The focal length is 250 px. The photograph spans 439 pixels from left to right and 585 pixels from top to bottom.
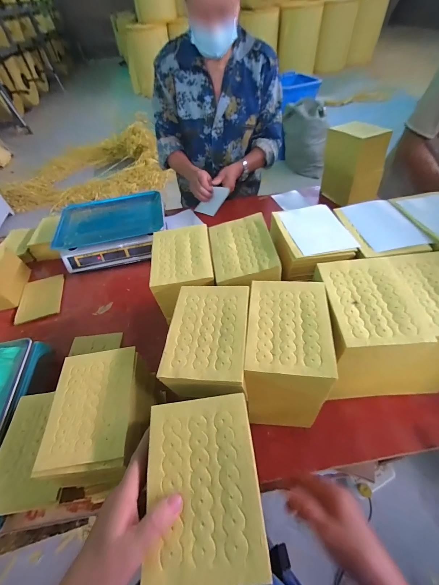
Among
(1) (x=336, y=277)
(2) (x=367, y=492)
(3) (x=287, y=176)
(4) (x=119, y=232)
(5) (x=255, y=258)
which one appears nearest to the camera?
(1) (x=336, y=277)

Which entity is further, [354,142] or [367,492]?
[367,492]

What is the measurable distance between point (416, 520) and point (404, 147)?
1.493 m

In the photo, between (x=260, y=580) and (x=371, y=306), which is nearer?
(x=260, y=580)

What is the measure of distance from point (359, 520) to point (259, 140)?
1.084 metres

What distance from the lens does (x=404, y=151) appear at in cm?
100.3

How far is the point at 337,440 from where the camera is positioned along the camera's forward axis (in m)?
0.455

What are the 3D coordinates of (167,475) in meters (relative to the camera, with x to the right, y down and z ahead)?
(-0.058, 0.201, 0.278)

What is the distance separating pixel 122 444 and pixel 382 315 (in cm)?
40.2

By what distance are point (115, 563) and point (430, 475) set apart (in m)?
1.411

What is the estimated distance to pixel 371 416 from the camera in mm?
476

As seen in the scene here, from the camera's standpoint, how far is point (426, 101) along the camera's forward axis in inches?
34.60

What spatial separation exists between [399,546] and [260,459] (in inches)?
40.76

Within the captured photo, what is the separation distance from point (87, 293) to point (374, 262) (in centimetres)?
72.8

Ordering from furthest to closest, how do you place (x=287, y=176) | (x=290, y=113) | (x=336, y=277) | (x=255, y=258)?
(x=287, y=176) → (x=290, y=113) → (x=255, y=258) → (x=336, y=277)

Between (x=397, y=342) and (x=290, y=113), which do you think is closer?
(x=397, y=342)

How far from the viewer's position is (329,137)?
0.822 m

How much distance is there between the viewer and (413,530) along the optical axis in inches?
39.90

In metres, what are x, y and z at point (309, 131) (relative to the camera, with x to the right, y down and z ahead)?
(0.825, -1.472, 2.319)

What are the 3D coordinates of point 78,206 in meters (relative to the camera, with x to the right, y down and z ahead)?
(-0.490, -0.299, 0.877)

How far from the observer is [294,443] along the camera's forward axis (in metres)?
0.461

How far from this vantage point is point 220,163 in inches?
39.31

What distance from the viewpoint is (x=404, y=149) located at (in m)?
1.001
